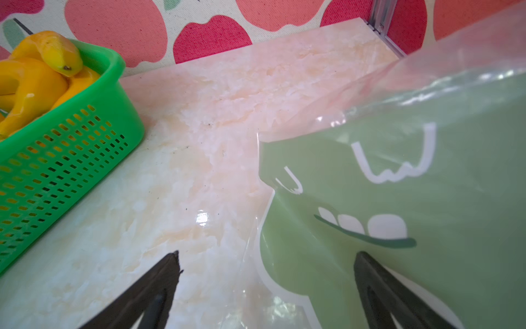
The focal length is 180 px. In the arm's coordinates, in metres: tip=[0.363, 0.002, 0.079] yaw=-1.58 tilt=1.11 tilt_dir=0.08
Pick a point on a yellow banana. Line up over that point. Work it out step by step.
Yellow banana: pixel (44, 46)
Going straight down, the gripper lands at: (277, 280)
Error right in the picture ≈ -0.234 m
Error up in the picture ≈ 0.193 m
Picture right, in the arm's axes = (cos(yaw), sin(yaw)) = (cos(-1.58), sin(-1.58)) = (-0.009, -1.000)
Picture up, in the arm's axes = (-sin(yaw), cos(yaw)) = (1.000, -0.009)
Move = error right * picture right + error up * picture up = -0.234 * (-0.009, -1.000) + 0.193 * (1.000, -0.009) = (0.195, 0.232) m
New position = tip + move = (0.363, 0.002) + (0.195, 0.232) = (0.558, 0.234) m
Length of the move = sqrt(0.195^2 + 0.232^2) = 0.303 m
Lined up already (within 0.02 m)? 0.303 >= 0.02, so no
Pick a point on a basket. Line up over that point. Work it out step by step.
Basket: pixel (66, 150)
Going straight down, the gripper lands at: (277, 280)
Error right in the picture ≈ -0.208 m
Error up in the picture ≈ 0.103 m
Picture right, in the arm's axes = (cos(yaw), sin(yaw)) = (cos(-1.58), sin(-1.58)) = (-0.009, -1.000)
Picture up, in the arm's axes = (-sin(yaw), cos(yaw)) = (1.000, -0.009)
Move = error right * picture right + error up * picture up = -0.208 * (-0.009, -1.000) + 0.103 * (1.000, -0.009) = (0.105, 0.207) m
New position = tip + move = (0.363, 0.002) + (0.105, 0.207) = (0.468, 0.209) m
Length of the move = sqrt(0.105^2 + 0.207^2) = 0.232 m
Lined up already (within 0.02 m)? 0.232 >= 0.02, so no
